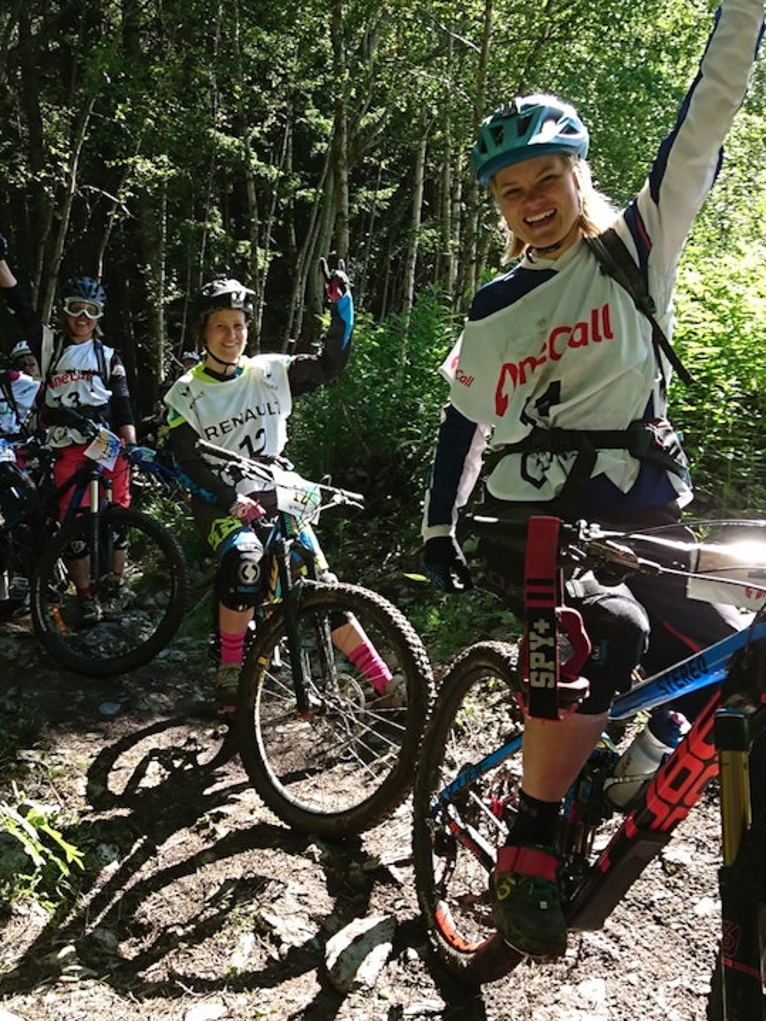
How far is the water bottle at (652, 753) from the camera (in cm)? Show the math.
Edges: (679, 712), (610, 803)
Actual size ≈ 32.6 cm
Apparent size = √((679 − 610)² + (803 − 712)²) = 114 px
Focal length ≈ 920 px
Distance = focal length × actual size / apparent size = 920 × 32.6 / 114 = 263.1 cm
